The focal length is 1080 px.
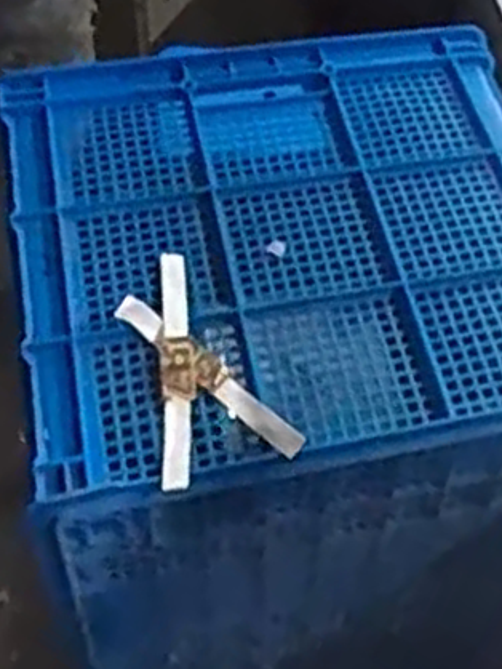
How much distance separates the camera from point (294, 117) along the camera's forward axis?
3.736ft

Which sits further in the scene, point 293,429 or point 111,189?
point 111,189

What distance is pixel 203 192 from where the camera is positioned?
3.534ft

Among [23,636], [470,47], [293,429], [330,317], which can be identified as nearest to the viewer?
[293,429]

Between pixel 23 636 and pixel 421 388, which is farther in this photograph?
pixel 23 636

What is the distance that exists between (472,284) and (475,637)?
543 mm

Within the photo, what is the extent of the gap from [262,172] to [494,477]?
1.240 feet

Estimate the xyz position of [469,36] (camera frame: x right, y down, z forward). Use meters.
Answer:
(0.246, -0.337, 1.182)

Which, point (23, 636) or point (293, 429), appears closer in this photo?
point (293, 429)

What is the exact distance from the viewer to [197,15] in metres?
1.970

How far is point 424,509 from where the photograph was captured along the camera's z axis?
1034mm

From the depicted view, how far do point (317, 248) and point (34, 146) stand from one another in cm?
31.2

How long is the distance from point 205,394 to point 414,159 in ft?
1.155

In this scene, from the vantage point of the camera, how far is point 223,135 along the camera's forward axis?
1126 millimetres

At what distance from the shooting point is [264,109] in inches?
45.00

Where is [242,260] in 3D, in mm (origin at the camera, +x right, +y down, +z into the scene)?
(-8, -71, 1031)

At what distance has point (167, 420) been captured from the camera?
0.926 meters

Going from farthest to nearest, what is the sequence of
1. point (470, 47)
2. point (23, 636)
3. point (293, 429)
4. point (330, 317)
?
point (23, 636)
point (470, 47)
point (330, 317)
point (293, 429)

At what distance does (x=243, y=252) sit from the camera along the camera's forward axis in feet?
3.401

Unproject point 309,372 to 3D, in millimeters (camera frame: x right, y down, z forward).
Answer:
(52, 33, 962)

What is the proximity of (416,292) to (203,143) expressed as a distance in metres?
0.279

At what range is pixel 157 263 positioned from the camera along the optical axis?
1035mm

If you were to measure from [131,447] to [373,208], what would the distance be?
1.109 ft
